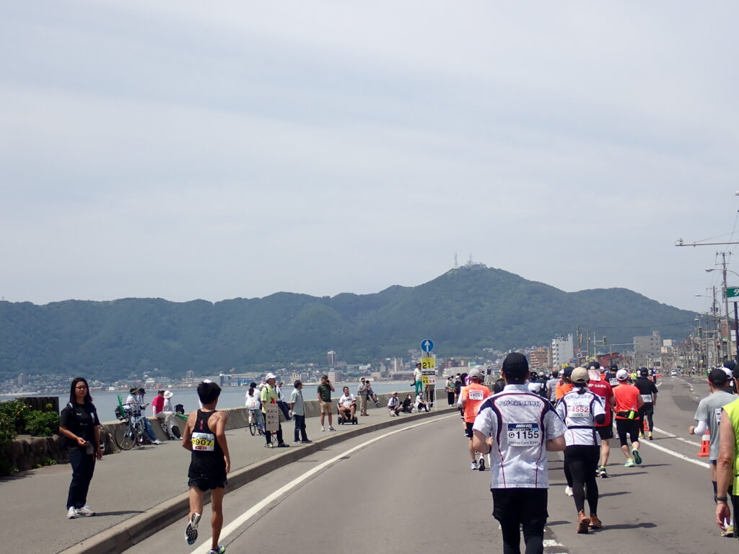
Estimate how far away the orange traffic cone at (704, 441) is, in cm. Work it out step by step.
Edges: (708, 430), (703, 457)
Physical size: about 30.7 cm
Apparent size = sqrt((708 - 703)^2 + (457 - 430)^2) = 27 px
Focal length: about 820 px
Distance = focal length * physical size / apparent size = 820 * 30.7 / 27 = 932.4 cm
